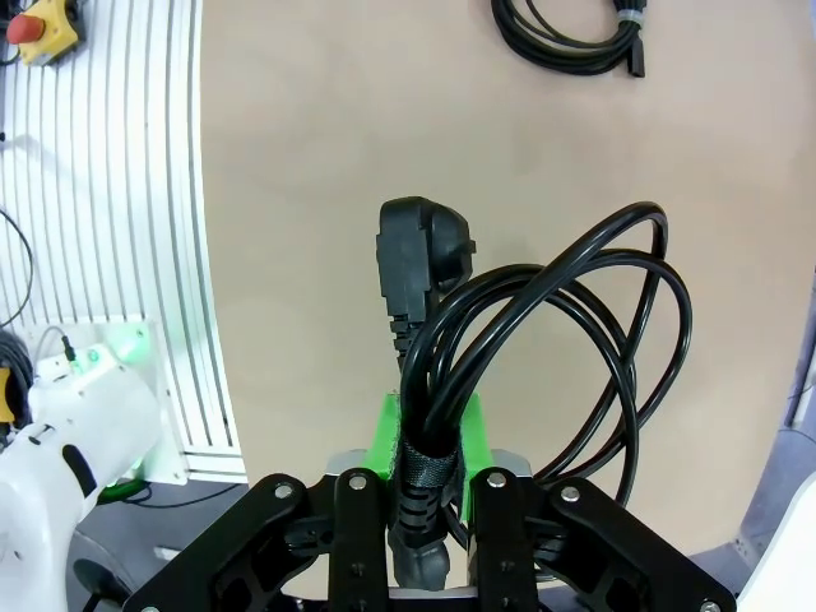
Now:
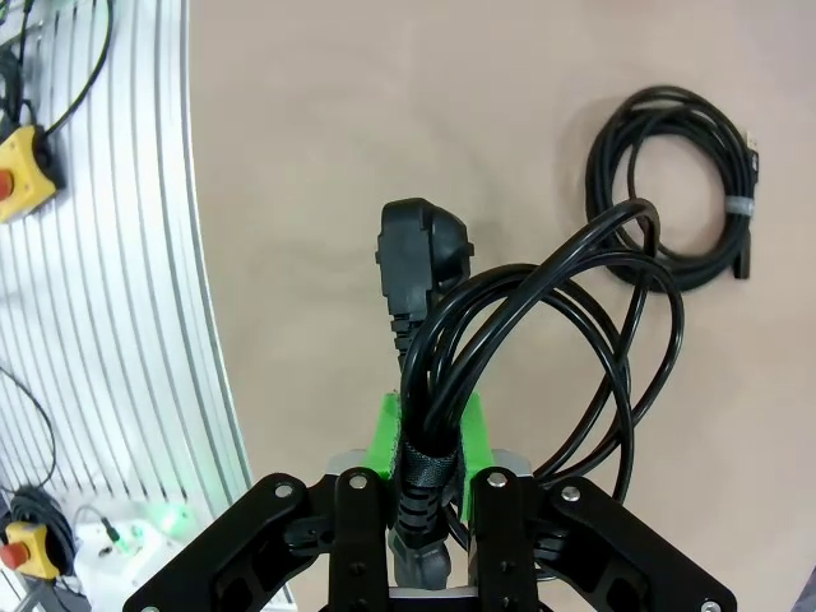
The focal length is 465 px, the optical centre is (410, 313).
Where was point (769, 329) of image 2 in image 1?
[673, 132]
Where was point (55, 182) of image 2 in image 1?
[78, 34]
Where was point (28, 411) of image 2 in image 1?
[13, 248]
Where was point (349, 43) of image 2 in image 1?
out of view
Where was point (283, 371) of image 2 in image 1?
[245, 116]
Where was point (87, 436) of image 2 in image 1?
[63, 263]
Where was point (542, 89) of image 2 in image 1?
out of view
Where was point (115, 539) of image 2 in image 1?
[71, 360]
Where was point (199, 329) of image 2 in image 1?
[181, 147]
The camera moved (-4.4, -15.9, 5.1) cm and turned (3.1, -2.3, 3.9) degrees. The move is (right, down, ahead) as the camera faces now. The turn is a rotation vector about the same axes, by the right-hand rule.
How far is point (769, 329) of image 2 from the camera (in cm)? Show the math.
Same point in image 1: (673, 132)
Lens distortion: too large to triangulate
Depth: about 26.9 cm
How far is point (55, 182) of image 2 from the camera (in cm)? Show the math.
Same point in image 1: (78, 34)
Lens distortion: too large to triangulate
Depth: about 37.4 cm
